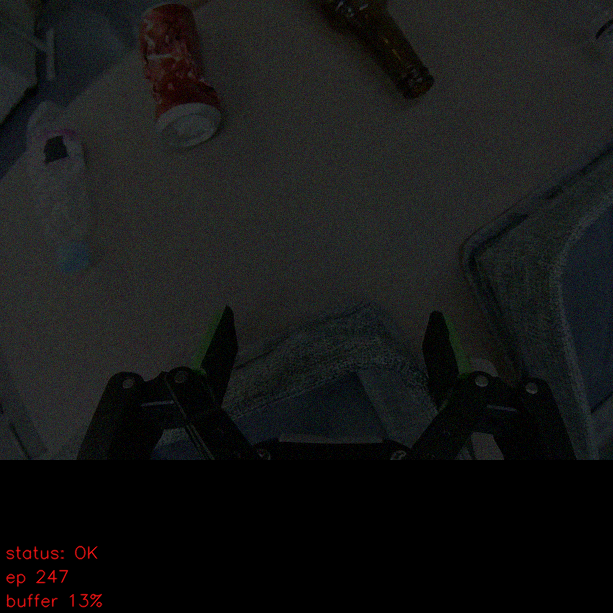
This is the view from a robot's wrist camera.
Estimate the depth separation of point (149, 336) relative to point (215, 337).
13.9 cm.
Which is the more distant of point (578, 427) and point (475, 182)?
Point (475, 182).
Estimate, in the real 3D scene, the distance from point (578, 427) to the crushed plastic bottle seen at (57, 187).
40.1 cm.
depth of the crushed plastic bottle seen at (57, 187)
24.4 cm.
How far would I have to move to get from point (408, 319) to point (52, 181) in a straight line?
30.9 cm.
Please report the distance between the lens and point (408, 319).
22.9 cm.
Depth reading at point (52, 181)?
24.1 cm.
